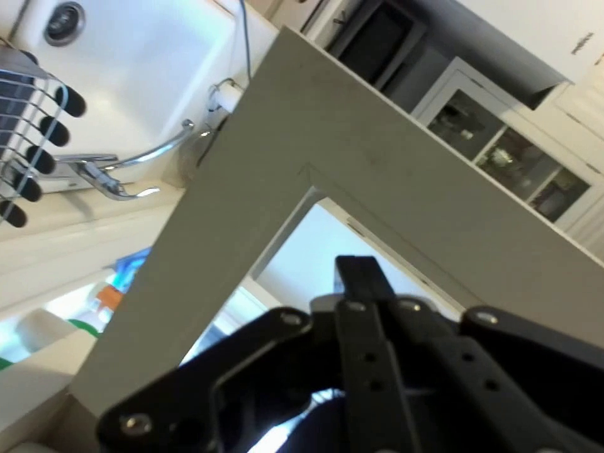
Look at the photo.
> Of the surface at (550, 331) and the tap, which has the smaller depth? Don't guess: give "skip" if it isn't shown.
The surface at (550, 331)
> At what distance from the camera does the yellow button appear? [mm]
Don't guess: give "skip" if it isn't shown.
skip
> does the camera sit more than 200 millimeters from the surface at (210, 404)
Nope
> How far is the surface at (495, 322) from the surface at (227, 399)? [mm]
About 70 millimeters
